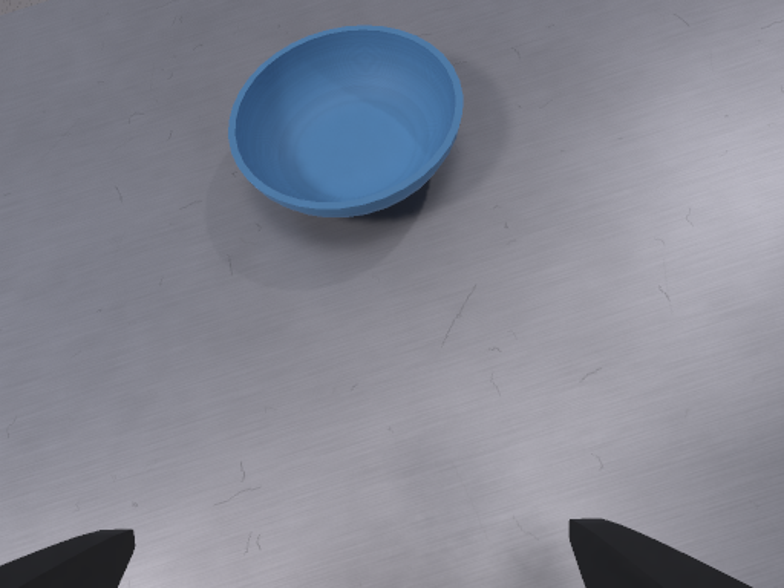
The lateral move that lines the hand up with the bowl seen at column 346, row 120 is 0.5 inches left.
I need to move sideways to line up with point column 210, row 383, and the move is 2.4 inches left.
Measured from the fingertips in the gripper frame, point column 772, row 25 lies 7.1 inches right, 6.0 inches up and 6.1 inches forward.
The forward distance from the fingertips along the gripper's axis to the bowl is 6.0 inches.
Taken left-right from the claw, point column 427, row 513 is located 0.8 inches right.
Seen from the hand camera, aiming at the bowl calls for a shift up.
